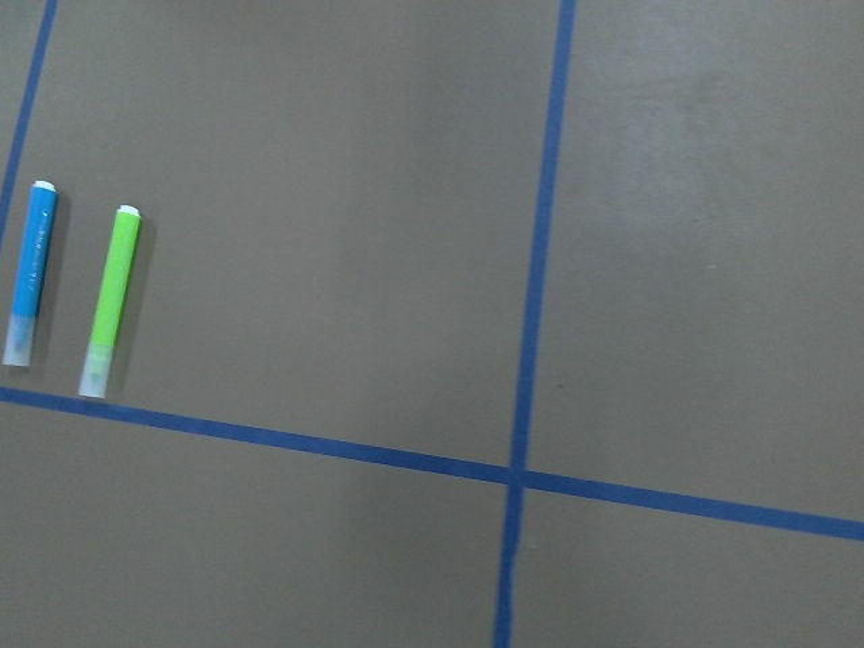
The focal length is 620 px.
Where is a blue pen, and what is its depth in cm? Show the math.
Location: (43, 195)
Endpoints: (15, 365), (46, 181)
Apparent size = √((46 − 15)² + (365 − 181)²) = 187 px
True size ≈ 13.3 cm
Depth = focal length × true size ÷ apparent size = 620 × 13.3 ÷ 187 = 44.1 cm
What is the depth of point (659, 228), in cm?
38.0
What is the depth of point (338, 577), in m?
0.383
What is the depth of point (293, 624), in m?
0.383
